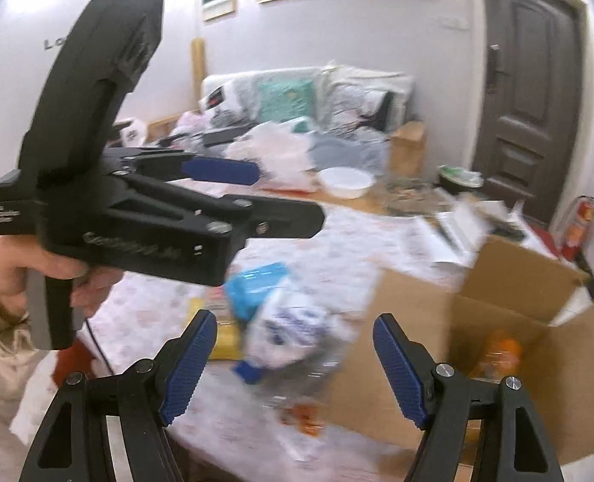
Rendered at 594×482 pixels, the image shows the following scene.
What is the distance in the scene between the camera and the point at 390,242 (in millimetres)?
472

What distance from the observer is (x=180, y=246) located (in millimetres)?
71

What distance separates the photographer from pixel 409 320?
0.186 meters

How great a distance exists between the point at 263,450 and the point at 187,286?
0.881 feet

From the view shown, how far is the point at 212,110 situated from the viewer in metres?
1.900

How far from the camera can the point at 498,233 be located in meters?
0.340

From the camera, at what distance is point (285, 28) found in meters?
1.489

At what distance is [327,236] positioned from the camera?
1.600ft

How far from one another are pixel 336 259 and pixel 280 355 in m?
0.237

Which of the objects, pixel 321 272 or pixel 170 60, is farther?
pixel 170 60

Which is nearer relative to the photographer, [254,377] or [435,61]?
[254,377]

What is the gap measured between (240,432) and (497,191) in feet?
7.256

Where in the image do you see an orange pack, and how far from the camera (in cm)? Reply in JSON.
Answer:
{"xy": [501, 354], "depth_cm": 18.4}

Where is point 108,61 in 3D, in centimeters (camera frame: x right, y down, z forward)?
(-7.1, -6.9, 6.1)

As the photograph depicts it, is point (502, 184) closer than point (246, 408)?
No

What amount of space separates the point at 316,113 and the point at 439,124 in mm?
845

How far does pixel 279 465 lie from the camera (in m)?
0.179

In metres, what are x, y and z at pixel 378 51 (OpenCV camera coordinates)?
(0.544, -1.254, 1.323)
